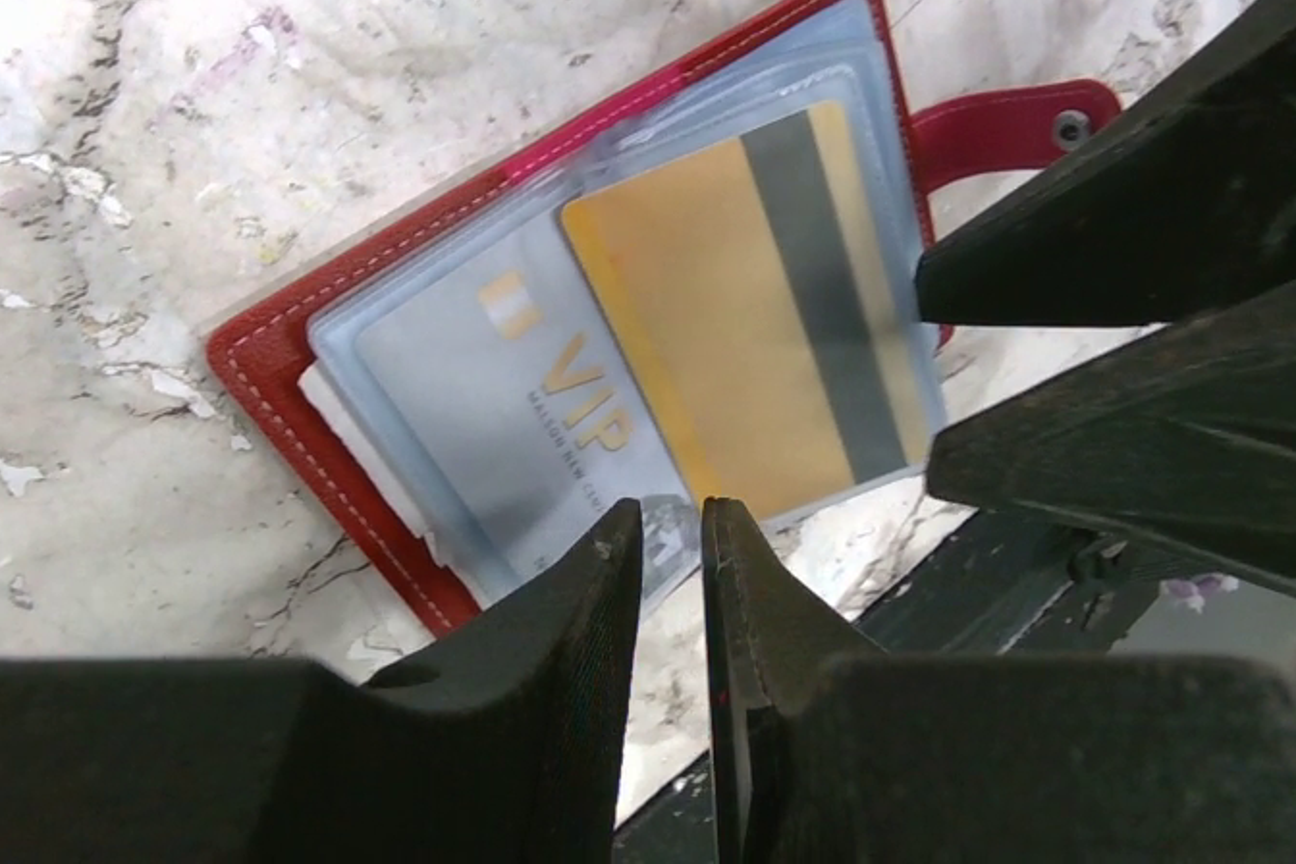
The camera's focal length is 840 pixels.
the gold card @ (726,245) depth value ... 6.2 inches
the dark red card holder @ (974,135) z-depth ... 8.3 inches
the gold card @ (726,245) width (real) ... 2.1 inches
